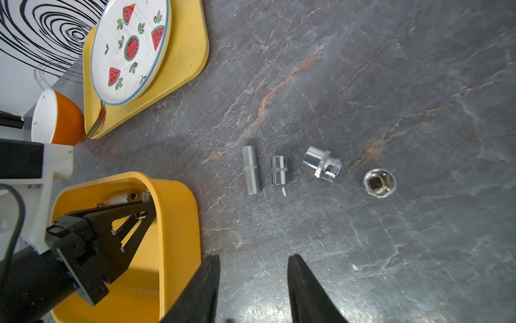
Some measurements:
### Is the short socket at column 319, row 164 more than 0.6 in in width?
Yes

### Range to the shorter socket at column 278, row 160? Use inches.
Roughly 6.8 in

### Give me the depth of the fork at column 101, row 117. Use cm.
Roughly 34.4 cm

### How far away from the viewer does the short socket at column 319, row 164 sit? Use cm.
Roughly 14.7 cm

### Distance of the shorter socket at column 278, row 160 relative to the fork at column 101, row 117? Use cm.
Roughly 36.6 cm

